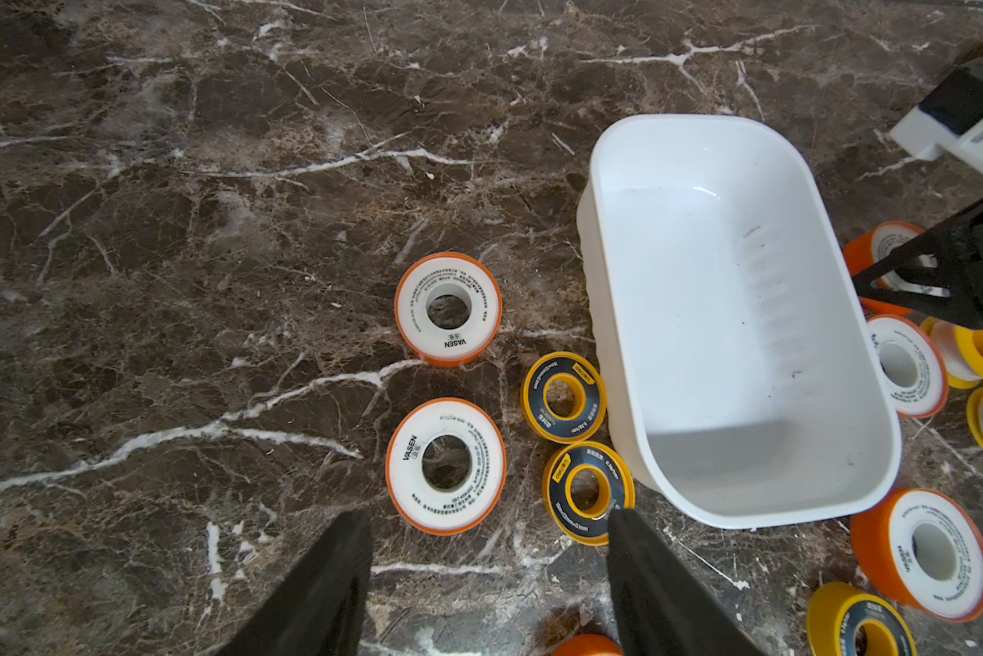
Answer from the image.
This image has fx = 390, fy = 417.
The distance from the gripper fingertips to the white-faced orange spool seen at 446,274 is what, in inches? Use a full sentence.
Measured from the fingertips, the white-faced orange spool seen at 446,274 is 7.4 inches away.
